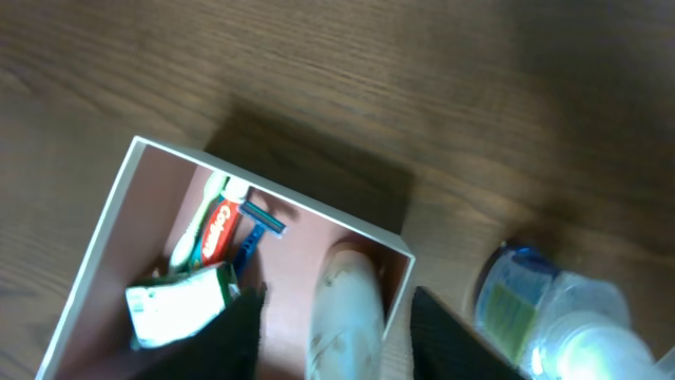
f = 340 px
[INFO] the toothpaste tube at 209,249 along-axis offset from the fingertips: 16.6 centimeters
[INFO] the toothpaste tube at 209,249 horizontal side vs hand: left
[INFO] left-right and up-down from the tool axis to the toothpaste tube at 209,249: left: 10.5 centimeters, down: 9.3 centimeters
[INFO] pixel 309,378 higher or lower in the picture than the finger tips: lower
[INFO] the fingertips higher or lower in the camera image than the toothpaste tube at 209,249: lower
